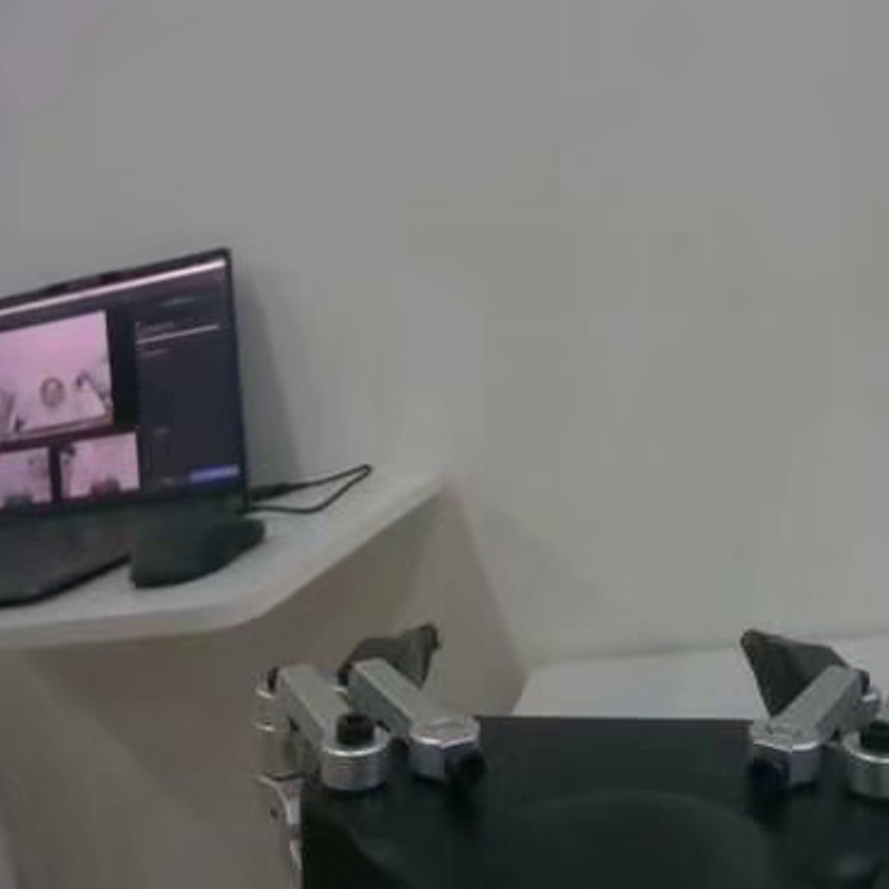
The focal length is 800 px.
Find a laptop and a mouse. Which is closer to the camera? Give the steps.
Laptop: at (95, 358), depth ≈ 81.9 cm
Mouse: at (187, 544), depth ≈ 53.9 cm
Compare the depths: 53.9 < 81.9
Answer: mouse
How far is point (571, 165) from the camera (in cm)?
73.2
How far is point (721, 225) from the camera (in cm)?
71.0
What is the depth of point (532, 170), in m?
0.741
